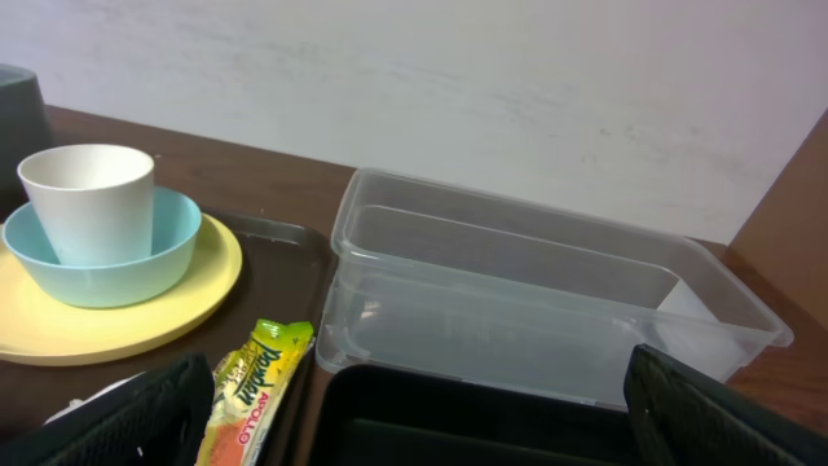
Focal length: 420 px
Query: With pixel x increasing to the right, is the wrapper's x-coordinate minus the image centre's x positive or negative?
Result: negative
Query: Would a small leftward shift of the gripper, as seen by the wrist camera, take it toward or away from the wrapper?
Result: toward
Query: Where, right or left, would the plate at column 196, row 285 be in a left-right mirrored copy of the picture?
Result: right
